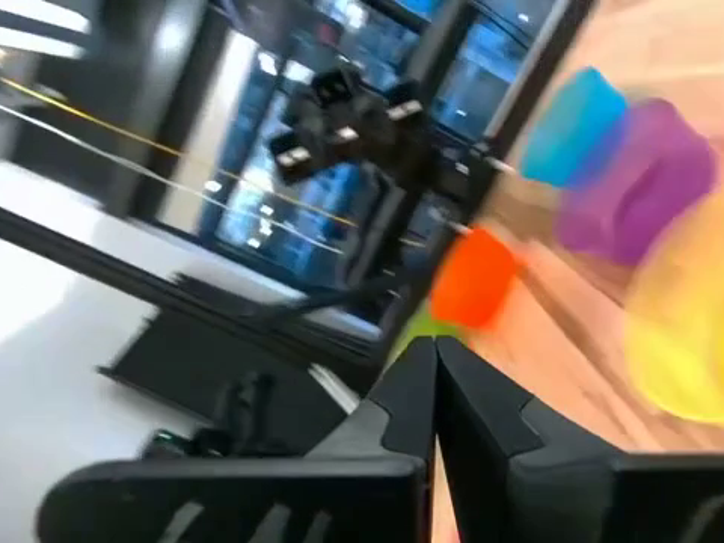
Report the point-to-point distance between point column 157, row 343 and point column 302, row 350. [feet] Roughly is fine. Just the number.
10

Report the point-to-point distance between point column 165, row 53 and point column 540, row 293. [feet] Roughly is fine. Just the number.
12

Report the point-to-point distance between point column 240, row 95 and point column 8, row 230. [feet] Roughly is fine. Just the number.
10

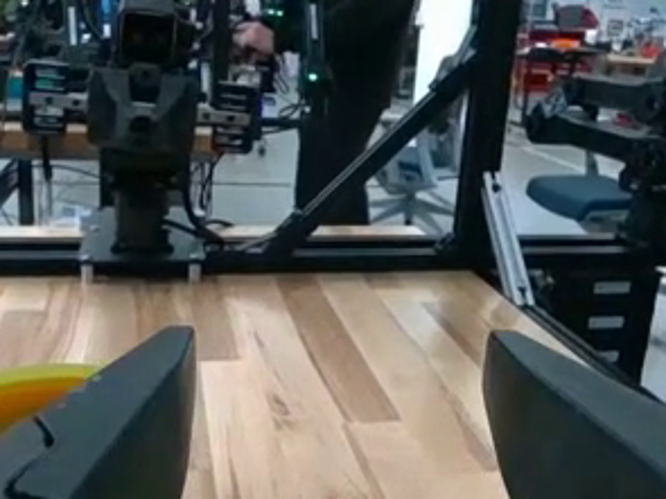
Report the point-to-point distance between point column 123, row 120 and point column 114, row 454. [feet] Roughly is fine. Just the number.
2

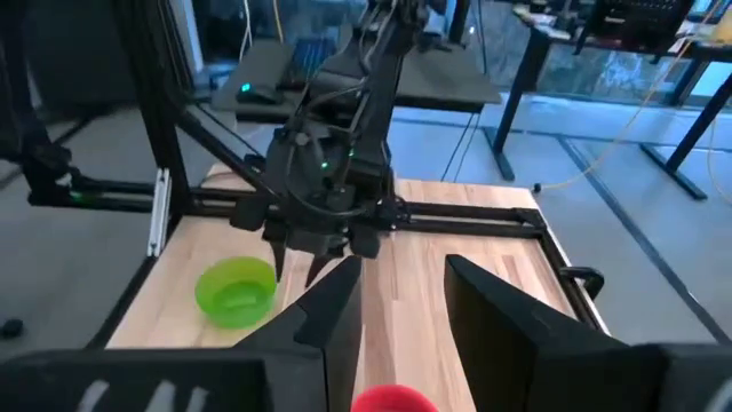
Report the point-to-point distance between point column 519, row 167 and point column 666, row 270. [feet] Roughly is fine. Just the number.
4

